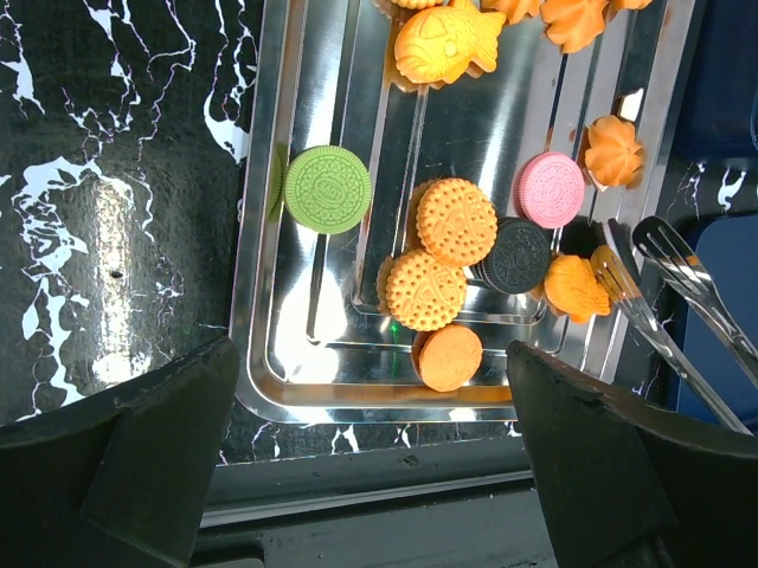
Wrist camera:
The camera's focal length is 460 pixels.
hmm, the black cookie at pixel column 516, row 263... left of my hand or right? Answer: Right.
Under 300mm from my fingertips to the shiny steel tray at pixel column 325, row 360? True or false? Answer: True.
What's the remaining forward stroke to the black cookie at pixel column 516, row 263? (Unit: mm) Answer: About 106mm.
